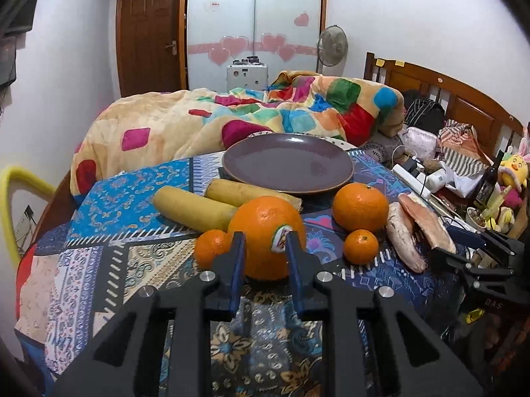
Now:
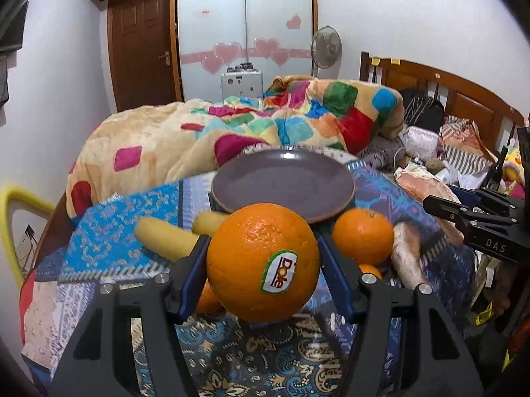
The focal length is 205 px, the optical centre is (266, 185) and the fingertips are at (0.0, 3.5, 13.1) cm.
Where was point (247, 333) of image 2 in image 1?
[254, 288]
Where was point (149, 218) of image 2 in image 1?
[161, 187]
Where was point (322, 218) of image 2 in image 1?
[323, 190]
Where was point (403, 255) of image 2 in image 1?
[397, 225]
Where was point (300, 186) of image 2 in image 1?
[303, 164]
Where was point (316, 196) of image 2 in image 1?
[318, 173]
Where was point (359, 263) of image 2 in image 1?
[356, 230]
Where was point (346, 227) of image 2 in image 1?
[345, 196]
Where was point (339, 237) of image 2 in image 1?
[338, 204]
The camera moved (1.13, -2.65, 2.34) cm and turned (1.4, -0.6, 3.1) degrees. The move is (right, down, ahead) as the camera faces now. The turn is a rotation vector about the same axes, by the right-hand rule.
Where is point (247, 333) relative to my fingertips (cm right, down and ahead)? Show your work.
Match in image 1: (254, 288)
Lens distortion: too large to triangulate
Depth ≈ 12.7 cm
Right of the camera ≈ -1.5 cm
Down from the camera ≈ 11.4 cm
From the fingertips = (right, down, depth) - fingertips = (-1.5, 11.4, 12.7) - (0.0, 3.5, 13.1) = (-1.5, 7.9, -0.4) cm
Between the fingers? no
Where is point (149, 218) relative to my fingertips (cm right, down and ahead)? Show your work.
Match in image 1: (161, 187)
Lens distortion: too large to triangulate
Depth ≈ 20.1 cm
Right of the camera ≈ -13.2 cm
Down from the camera ≈ 3.7 cm
From the fingertips = (right, down, depth) - fingertips = (-13.2, 3.7, 20.1) - (0.0, 3.5, 13.1) = (-13.2, 0.2, 7.0) cm
Between the fingers? no
